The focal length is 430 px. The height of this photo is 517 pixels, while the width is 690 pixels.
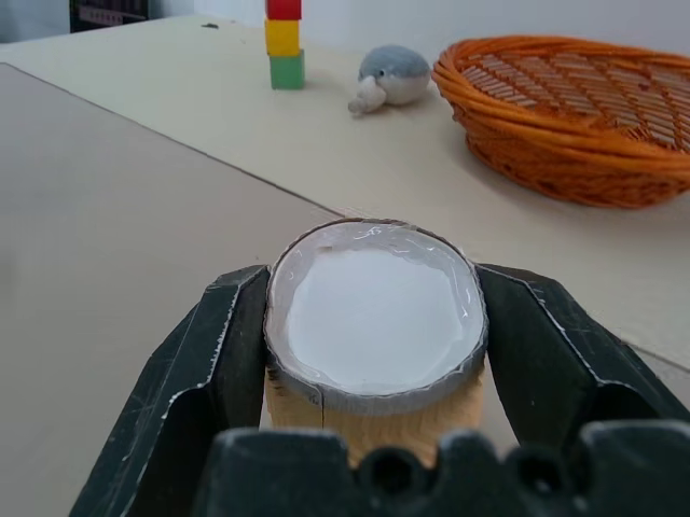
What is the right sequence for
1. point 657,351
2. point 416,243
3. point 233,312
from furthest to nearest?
1. point 657,351
2. point 416,243
3. point 233,312

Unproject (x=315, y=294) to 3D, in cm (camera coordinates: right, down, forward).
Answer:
(-0.6, 1.0, 10.1)

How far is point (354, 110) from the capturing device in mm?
470

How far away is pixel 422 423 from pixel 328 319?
0.029 metres

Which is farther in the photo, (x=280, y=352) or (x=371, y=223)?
(x=371, y=223)

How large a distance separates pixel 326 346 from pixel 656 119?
479 mm

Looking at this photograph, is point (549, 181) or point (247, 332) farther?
point (549, 181)

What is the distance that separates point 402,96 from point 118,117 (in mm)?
310

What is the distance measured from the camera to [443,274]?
0.335ft

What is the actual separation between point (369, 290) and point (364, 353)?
0.019m

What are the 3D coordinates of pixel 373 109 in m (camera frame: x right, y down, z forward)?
(0.035, -0.159, 0.475)

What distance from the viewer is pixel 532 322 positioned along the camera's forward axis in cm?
7.4

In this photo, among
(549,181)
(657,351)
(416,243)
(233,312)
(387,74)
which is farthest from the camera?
(387,74)

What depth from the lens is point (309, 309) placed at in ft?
0.319

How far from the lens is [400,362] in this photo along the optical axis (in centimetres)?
8.5

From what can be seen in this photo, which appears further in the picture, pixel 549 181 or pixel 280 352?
pixel 549 181

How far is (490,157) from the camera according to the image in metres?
0.363

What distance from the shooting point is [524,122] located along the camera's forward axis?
11.74 inches

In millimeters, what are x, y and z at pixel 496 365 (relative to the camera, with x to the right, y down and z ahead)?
(34, 25, 93)

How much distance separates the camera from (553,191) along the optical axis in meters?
0.344

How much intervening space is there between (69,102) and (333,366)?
21.14 inches

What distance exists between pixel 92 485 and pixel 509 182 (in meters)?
0.375

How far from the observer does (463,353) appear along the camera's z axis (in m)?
0.085
